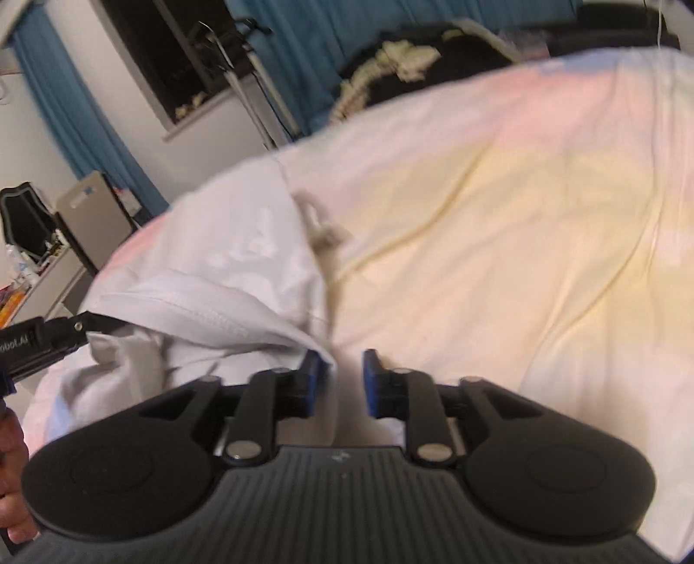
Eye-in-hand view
Q: Depth to the spot at 490,486, please. (Unit: inches)
A: 1.8
Q: How far does the camera sit from the spot at 470,336? (Unit: inches)
A: 6.6
Q: Between the spot at 162,197 and the spot at 65,243, which is nearer the lens?
A: spot at 65,243
Q: Is it the case that the spot at 573,257 lies farther from the camera than the spot at 378,220?
A: No
Q: Tell me if the spot at 424,499 is beyond 1in from the camera.
A: Yes
